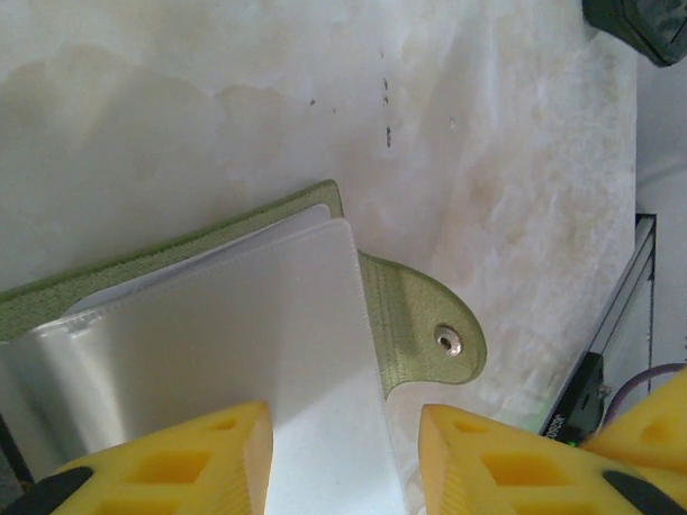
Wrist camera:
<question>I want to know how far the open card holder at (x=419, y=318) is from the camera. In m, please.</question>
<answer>0.141 m, roughly.</answer>
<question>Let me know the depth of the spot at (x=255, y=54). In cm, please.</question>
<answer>That's 10.6 cm.</answer>
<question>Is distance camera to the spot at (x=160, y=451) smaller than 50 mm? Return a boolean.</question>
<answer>false</answer>
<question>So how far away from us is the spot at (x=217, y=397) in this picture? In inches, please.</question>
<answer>3.6 in or so.</answer>
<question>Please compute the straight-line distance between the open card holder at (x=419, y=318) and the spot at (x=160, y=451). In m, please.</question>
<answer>Best guess: 0.090 m.</answer>
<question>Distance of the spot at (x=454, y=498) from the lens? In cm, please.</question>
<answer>Looks like 6.7 cm.</answer>
